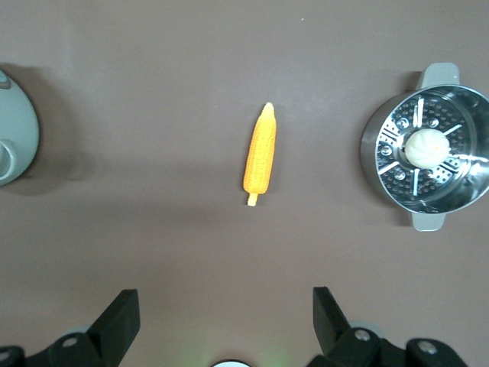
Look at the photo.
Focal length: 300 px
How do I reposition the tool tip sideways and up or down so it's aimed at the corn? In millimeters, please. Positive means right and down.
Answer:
[45, -84]
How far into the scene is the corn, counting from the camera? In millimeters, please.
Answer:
566
